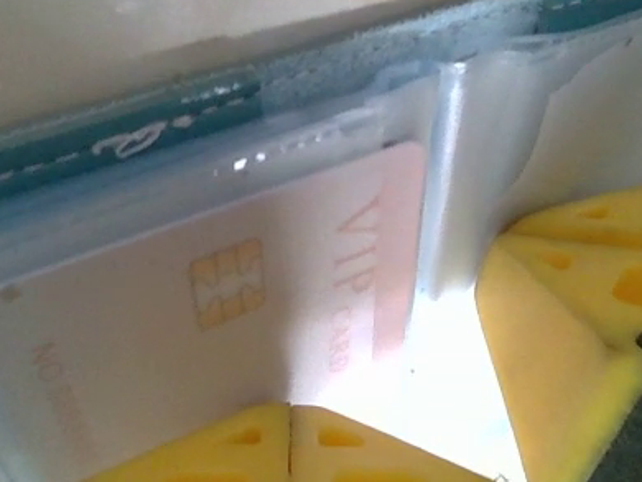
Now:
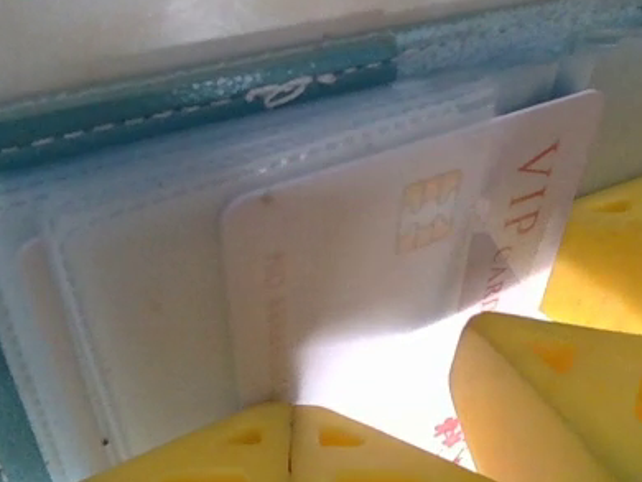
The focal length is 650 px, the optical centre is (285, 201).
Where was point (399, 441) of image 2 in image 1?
on the gripper
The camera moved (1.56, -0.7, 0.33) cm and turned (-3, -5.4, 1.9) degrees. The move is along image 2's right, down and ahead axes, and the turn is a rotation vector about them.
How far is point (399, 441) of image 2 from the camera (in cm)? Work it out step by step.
In image 1: it moves with the camera, so can't triangulate
Estimated depth ~ 7.9 cm
